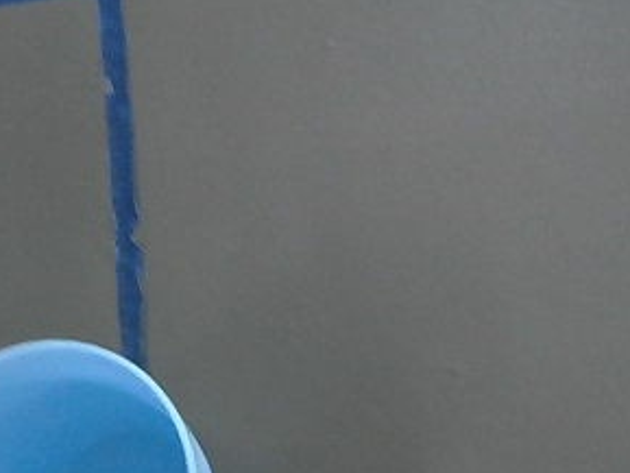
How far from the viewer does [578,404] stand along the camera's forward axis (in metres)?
0.329

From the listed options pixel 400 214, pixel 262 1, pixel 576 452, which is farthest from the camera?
pixel 262 1

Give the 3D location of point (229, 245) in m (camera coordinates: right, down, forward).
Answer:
(-0.030, 0.003, 0.354)

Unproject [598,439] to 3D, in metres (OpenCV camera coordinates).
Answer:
(0.092, 0.066, 0.326)

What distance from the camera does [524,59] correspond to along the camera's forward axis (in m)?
0.363

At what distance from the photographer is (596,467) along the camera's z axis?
0.323 meters

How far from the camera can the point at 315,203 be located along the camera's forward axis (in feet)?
1.167

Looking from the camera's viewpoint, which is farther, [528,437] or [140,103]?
[140,103]

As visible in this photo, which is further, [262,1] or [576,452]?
[262,1]

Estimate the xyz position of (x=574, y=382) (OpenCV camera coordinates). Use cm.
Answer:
(8.6, 4.8, 33.1)

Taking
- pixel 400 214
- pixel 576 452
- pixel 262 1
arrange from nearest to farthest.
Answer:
1. pixel 576 452
2. pixel 400 214
3. pixel 262 1

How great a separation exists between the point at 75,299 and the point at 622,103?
204mm

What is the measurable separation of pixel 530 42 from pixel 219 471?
0.614ft

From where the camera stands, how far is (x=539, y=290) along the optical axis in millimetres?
341

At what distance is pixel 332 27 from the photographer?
0.373 meters

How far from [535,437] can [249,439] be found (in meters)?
0.094

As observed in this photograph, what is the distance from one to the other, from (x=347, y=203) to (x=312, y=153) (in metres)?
0.023

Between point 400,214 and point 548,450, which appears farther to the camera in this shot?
point 400,214

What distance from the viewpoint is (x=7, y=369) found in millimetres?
268

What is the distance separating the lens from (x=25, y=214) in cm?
36.3

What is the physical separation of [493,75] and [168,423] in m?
0.167

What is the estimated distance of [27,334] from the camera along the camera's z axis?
351 millimetres

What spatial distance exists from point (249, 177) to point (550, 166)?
0.347 ft
